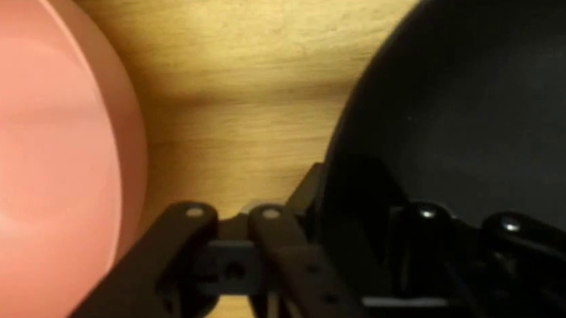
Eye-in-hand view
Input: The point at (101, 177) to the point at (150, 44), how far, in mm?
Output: roughly 68 millimetres
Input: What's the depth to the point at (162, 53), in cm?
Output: 21.3 centimetres or so.
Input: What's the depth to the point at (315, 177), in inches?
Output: That's 6.1 inches.
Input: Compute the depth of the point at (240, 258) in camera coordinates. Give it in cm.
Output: Roughly 11.4 centimetres.
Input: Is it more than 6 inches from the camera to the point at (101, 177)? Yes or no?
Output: yes
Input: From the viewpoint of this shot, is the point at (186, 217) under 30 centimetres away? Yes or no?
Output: yes
